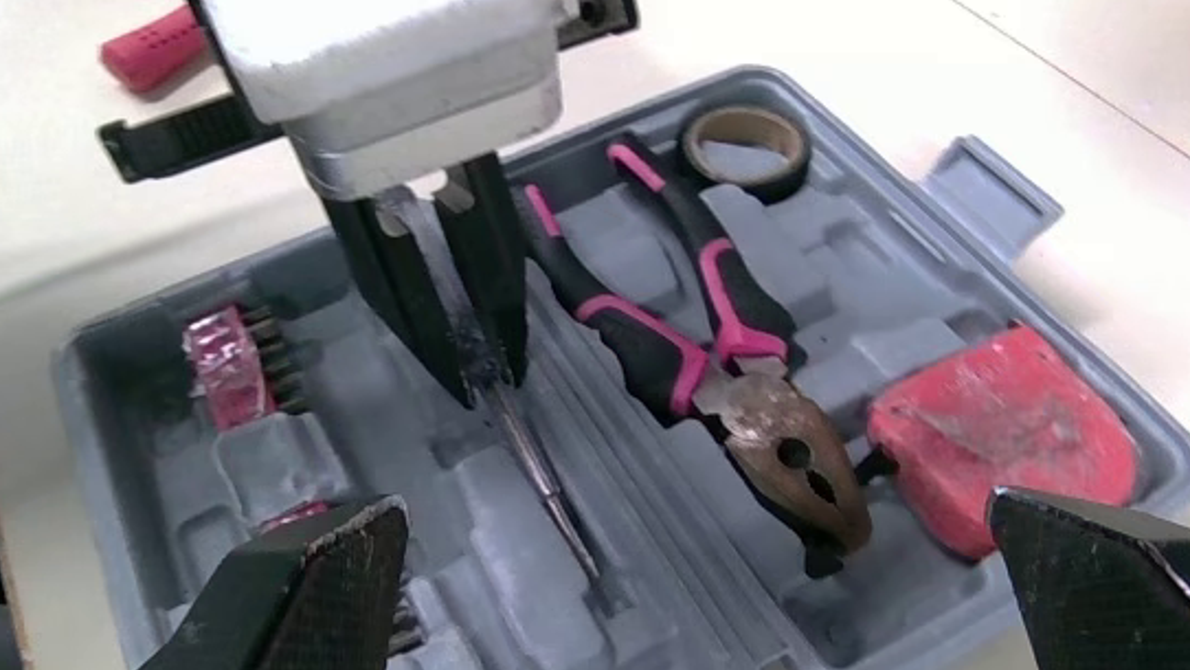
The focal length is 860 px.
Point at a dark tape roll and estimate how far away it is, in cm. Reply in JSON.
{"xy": [741, 126], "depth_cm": 28.9}
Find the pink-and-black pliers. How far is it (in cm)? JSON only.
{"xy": [780, 438], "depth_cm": 21.8}
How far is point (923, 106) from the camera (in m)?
0.310
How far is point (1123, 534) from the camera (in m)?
0.078
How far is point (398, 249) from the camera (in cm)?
19.6
